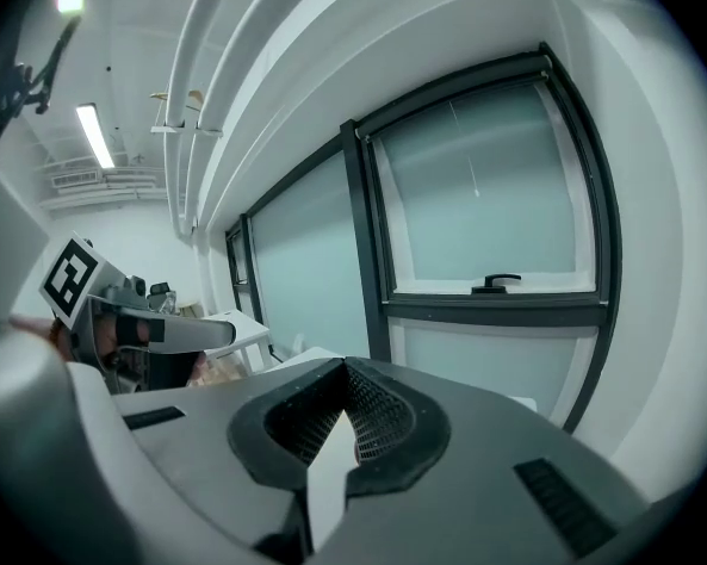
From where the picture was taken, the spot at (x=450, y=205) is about 603 mm away.
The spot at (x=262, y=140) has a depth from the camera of 741 mm.
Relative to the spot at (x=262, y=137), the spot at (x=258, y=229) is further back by 997 mm.
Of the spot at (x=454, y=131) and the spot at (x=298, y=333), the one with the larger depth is the spot at (x=298, y=333).
